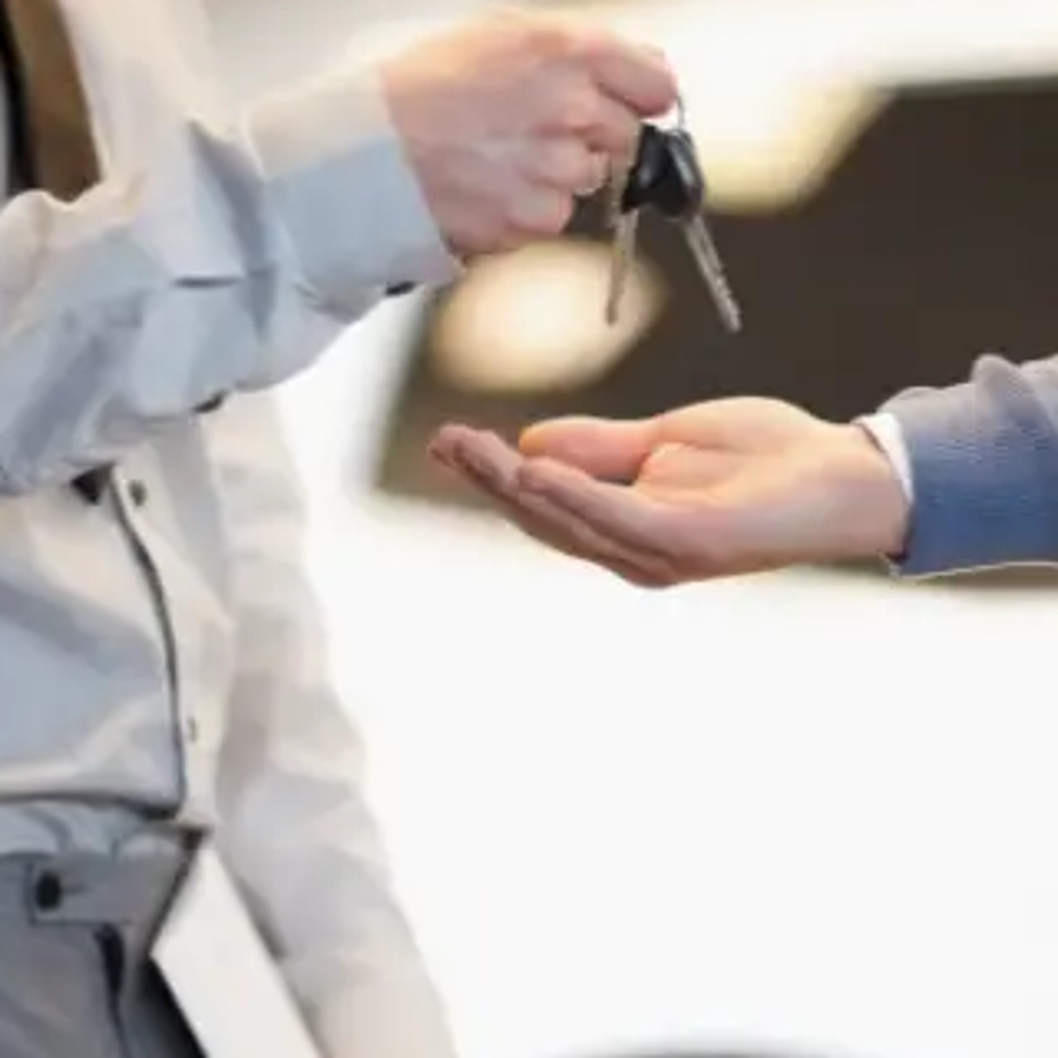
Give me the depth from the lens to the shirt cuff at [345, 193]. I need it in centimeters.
188 centimetres.
